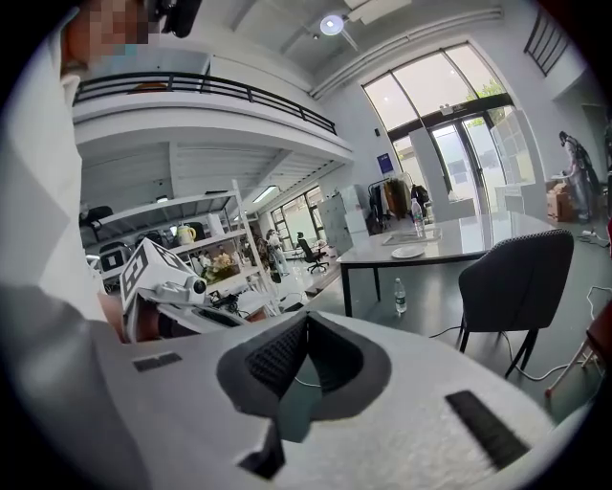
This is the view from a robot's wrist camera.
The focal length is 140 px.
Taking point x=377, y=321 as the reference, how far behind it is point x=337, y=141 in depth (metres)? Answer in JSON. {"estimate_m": 1.90}
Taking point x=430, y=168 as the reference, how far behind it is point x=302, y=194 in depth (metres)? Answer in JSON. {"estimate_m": 3.66}
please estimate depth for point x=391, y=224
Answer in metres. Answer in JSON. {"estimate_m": 3.19}
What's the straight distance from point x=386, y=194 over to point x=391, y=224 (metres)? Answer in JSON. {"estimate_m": 0.77}
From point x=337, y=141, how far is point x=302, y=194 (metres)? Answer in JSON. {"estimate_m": 2.46}
